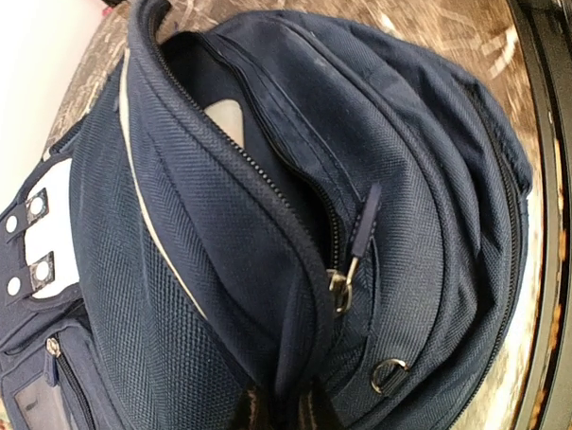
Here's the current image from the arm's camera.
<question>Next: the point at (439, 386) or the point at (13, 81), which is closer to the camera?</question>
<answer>The point at (439, 386) is the nearer one.</answer>
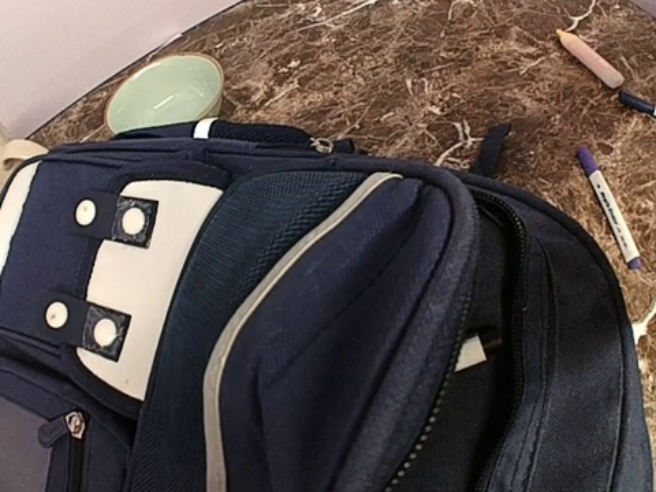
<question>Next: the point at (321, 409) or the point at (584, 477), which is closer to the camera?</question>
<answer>The point at (321, 409) is the nearer one.</answer>
